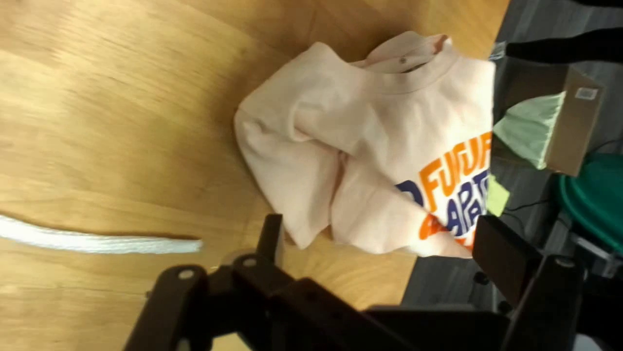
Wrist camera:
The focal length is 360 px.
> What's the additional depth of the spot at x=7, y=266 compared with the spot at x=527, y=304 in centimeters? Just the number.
15.6
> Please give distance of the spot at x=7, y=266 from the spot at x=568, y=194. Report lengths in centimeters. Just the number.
268.0
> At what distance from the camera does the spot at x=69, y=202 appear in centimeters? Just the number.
25.5
